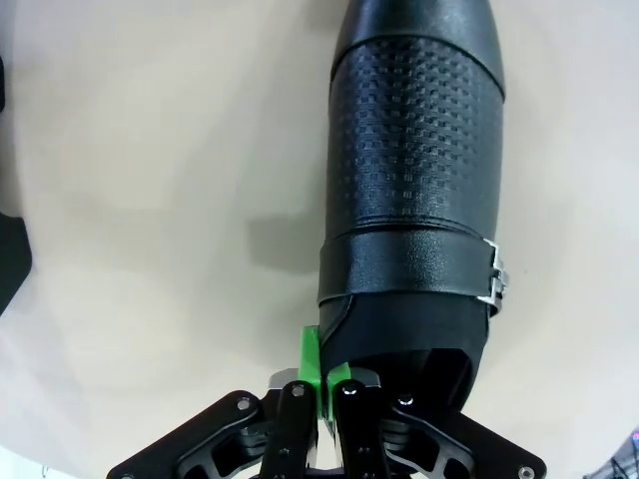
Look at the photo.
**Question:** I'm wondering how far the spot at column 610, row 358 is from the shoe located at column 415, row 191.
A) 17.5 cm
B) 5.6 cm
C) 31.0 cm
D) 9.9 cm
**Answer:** C

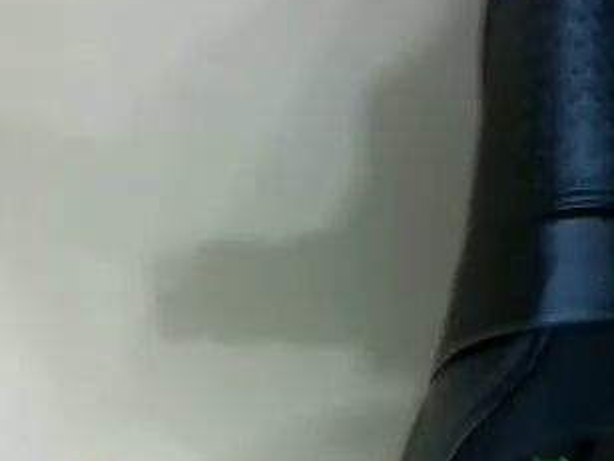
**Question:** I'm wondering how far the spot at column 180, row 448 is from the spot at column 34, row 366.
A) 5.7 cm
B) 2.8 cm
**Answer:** A

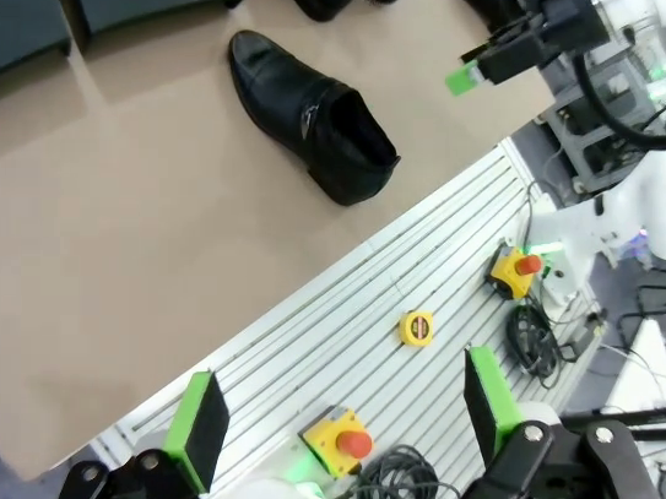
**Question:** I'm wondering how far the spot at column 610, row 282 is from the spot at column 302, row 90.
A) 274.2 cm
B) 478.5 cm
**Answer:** A

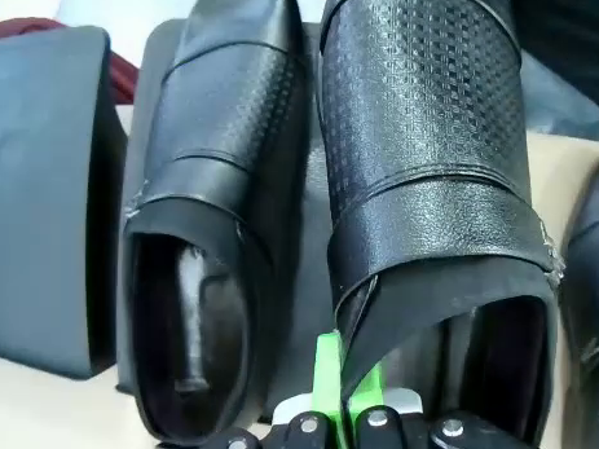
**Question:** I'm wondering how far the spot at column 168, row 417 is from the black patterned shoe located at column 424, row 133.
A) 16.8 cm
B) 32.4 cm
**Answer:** A

